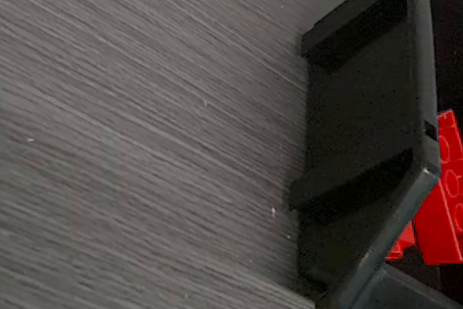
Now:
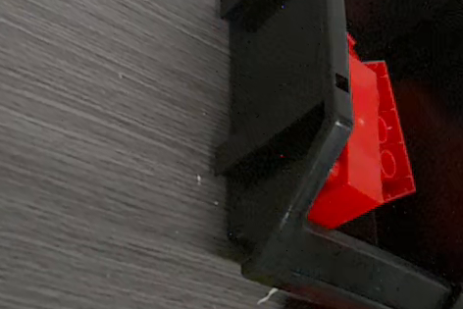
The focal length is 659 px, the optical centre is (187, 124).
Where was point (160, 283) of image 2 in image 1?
out of view
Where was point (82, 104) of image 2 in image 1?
[170, 127]
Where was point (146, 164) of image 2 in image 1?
[225, 191]
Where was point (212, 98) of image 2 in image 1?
[289, 134]
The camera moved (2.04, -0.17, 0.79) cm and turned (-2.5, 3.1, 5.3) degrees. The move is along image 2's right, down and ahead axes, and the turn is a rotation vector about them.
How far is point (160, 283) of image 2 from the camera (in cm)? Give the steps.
Match in image 1: out of view, so can't triangulate
Depth by eye: about 25.8 cm
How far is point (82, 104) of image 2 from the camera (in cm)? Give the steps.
Match in image 1: (170, 127)
Lens distortion: small
Corrected for the turn = (170, 127) rotated by (2.5, -3.1, -5.3) degrees = (133, 101)
Disparity in x = 133 - 82 = 51 px
Pixels from centre = 133 - 187 = -54 px
Depth = (focal length * move right - pixels from centre * move ahead) / disparity = (659 * 2.04 - (-54) * 0.79) / 51 = (1344.36 - (-42.66)) / 51 = 1387.02 / 51 = 27.2 cm
